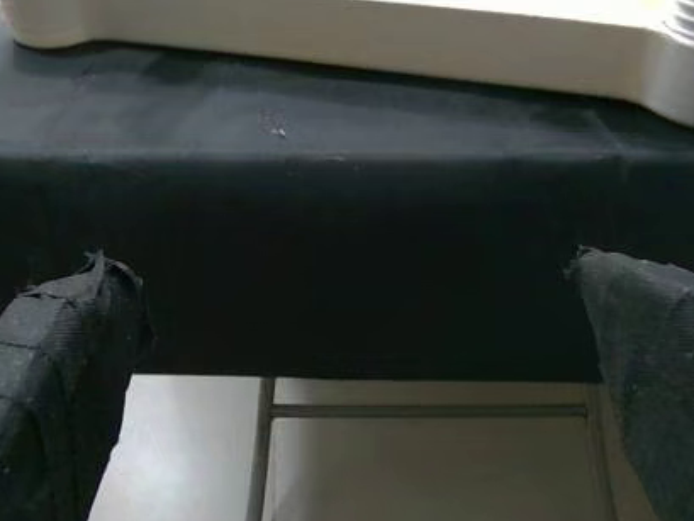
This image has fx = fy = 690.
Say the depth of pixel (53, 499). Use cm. Somewhere near 7.4 cm.
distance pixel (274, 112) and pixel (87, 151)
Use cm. Roughly 7.7 cm.
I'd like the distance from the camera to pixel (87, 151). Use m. I'd say 0.268 m.
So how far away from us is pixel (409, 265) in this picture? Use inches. It's roughly 10.9 in from the lens.
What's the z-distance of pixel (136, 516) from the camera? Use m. 0.864 m or so.
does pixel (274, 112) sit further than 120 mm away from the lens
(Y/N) Y
